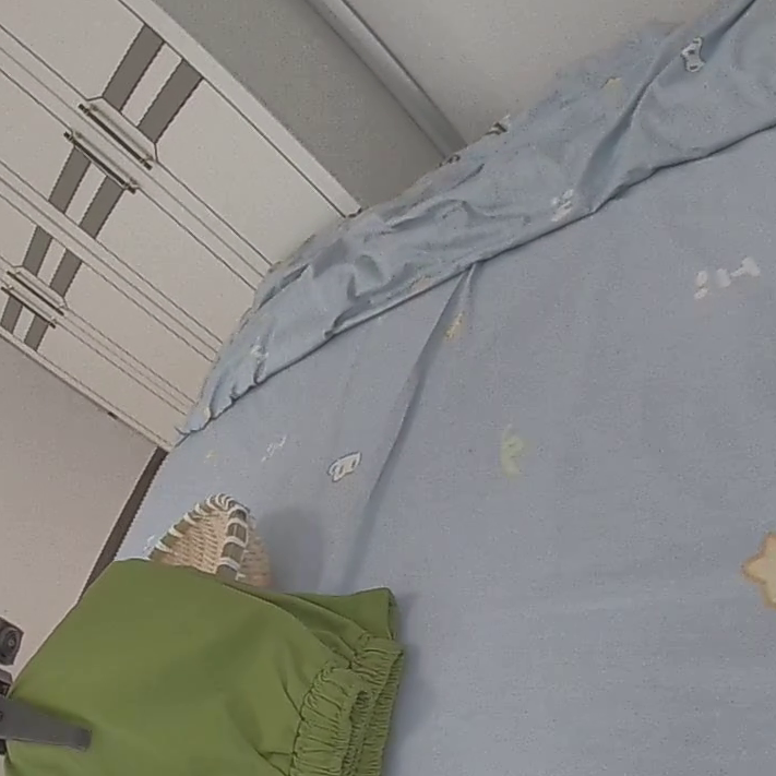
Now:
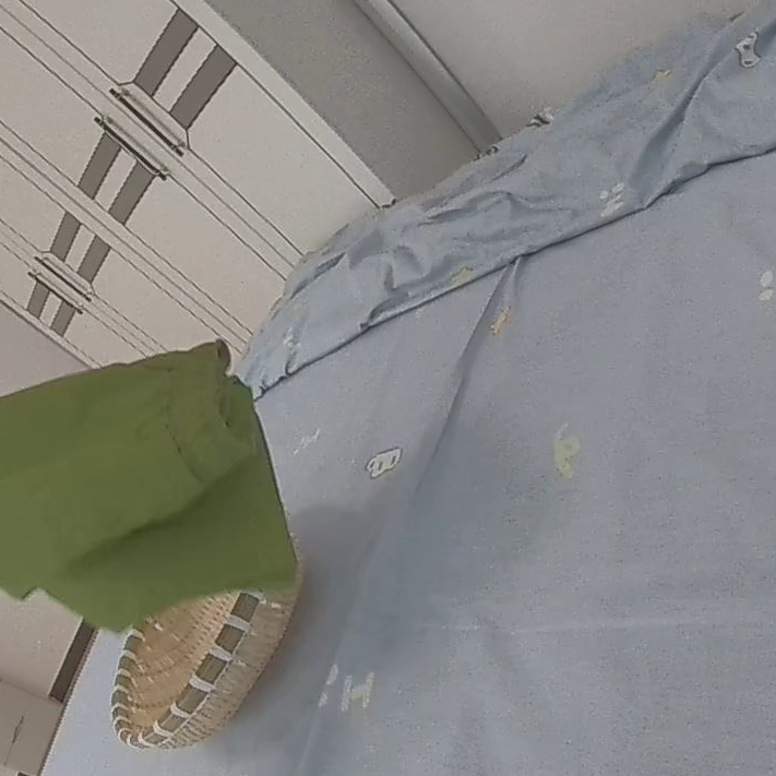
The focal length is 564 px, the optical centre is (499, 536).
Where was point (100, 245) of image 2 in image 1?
[72, 258]
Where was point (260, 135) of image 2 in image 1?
[227, 148]
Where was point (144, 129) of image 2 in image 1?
[113, 143]
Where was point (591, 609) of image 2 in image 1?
[530, 598]
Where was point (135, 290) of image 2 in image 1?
[107, 303]
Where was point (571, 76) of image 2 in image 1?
[534, 83]
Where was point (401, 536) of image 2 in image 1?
[359, 536]
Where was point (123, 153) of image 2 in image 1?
[93, 167]
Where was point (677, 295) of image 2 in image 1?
[618, 296]
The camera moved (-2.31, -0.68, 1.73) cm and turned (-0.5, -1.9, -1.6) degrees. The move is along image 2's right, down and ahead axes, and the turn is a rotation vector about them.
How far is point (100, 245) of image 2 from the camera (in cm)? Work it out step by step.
Same point in image 1: (72, 258)
Lens distortion: too large to triangulate
Depth by eye ≈ 138.9 cm
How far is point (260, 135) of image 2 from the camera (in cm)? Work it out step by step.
Same point in image 1: (227, 148)
Lens distortion: too large to triangulate
Depth by eye ≈ 106.2 cm
